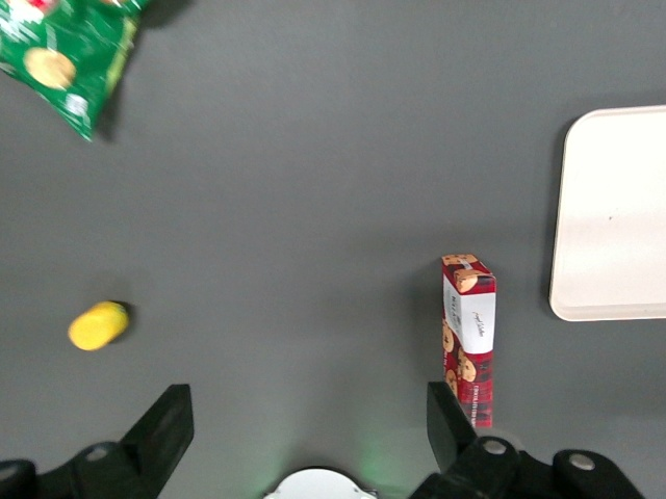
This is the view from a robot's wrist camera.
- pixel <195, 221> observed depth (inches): 21.1
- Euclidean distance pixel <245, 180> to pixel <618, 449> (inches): 27.3
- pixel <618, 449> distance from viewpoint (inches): 24.6
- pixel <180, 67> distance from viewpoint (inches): 18.7
